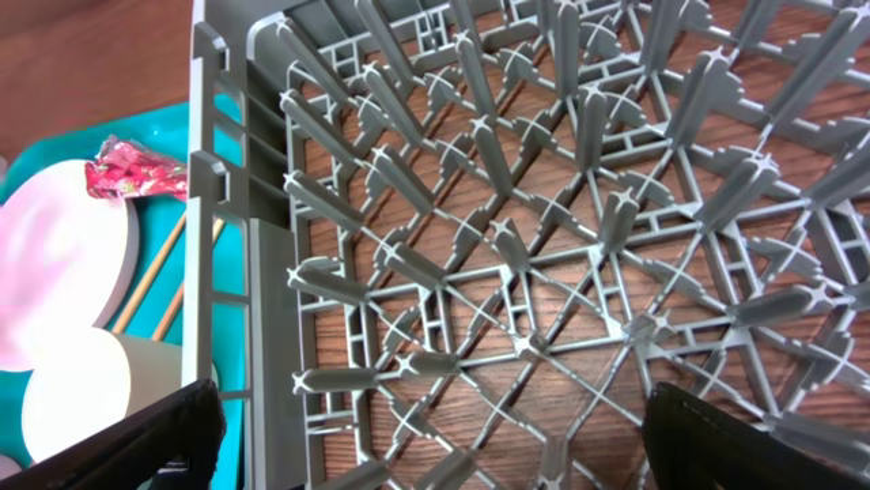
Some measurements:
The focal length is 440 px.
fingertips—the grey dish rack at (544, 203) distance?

188 mm

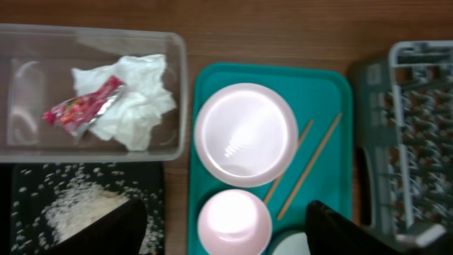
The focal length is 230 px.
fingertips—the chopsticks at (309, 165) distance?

383 mm

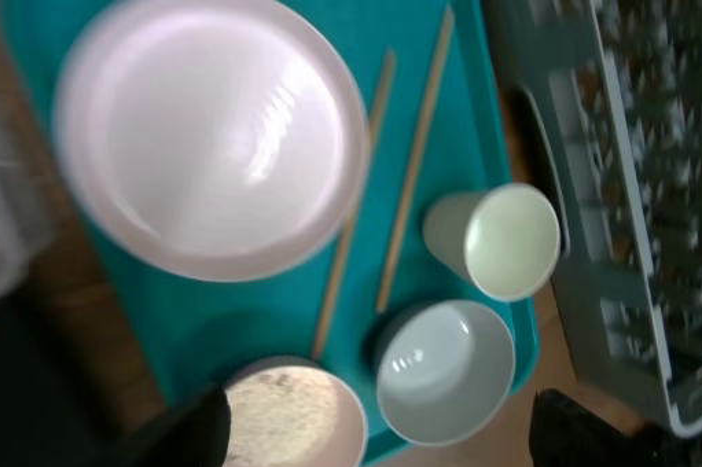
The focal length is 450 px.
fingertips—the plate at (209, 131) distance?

259 mm

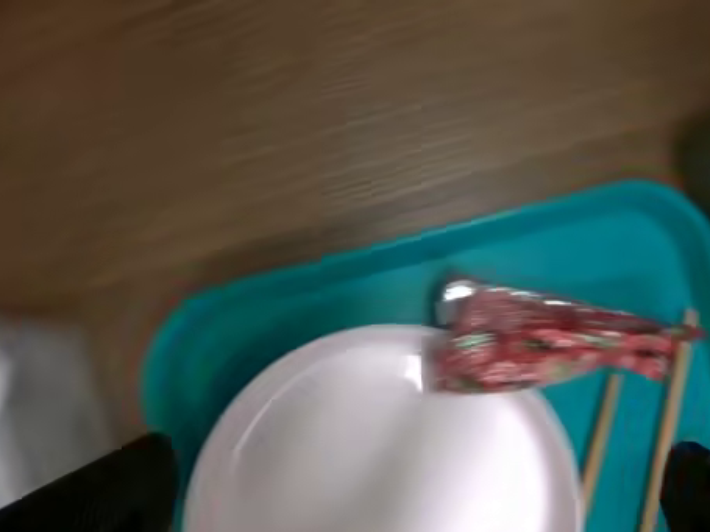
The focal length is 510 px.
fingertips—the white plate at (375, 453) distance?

173 mm

